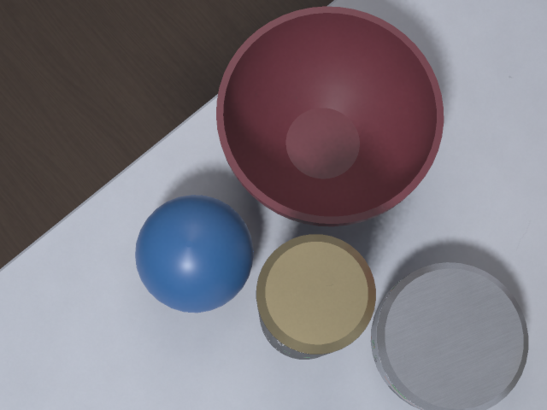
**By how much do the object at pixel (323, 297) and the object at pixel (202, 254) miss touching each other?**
~0.01 meters

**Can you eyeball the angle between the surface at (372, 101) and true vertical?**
~46°

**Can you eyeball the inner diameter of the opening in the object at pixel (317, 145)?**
~0.12 meters

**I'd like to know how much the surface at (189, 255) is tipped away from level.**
~9°

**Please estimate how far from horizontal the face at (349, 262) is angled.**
~0°

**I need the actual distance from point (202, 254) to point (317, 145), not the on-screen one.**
~0.12 meters

